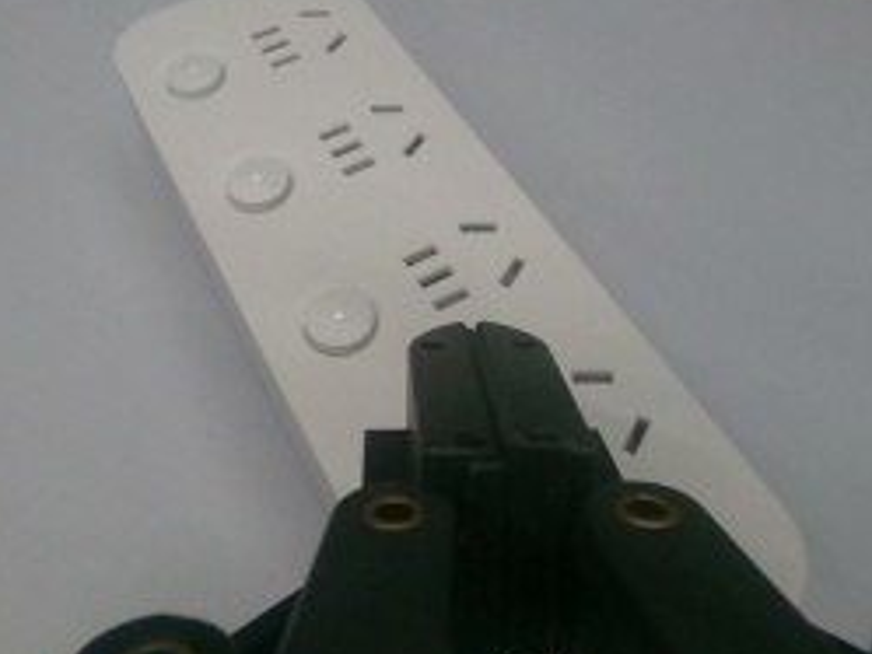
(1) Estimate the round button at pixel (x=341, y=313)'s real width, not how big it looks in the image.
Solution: 0.6 in
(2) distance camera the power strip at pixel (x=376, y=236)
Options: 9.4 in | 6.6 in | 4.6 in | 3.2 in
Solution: 6.6 in
